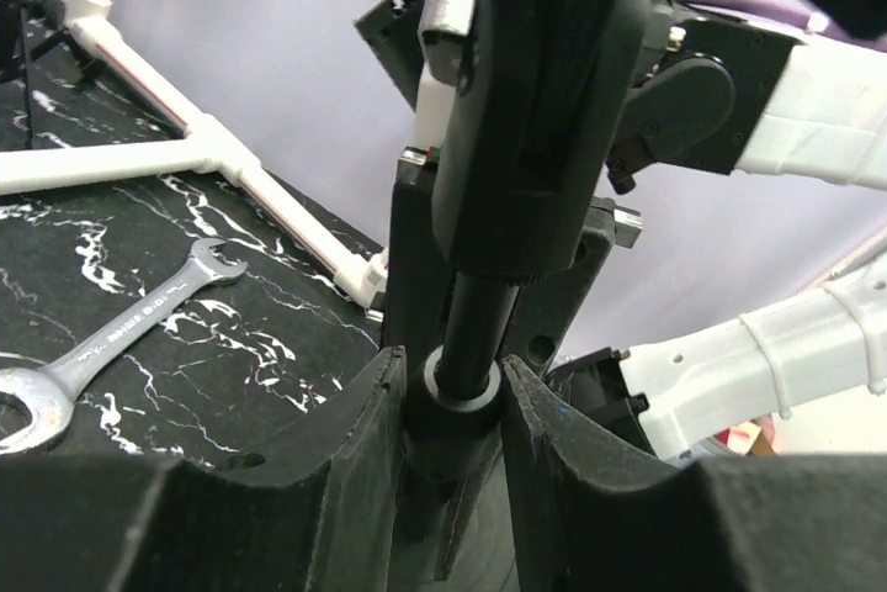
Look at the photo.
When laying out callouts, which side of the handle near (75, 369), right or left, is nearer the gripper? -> Right
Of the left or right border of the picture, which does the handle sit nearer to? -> Left
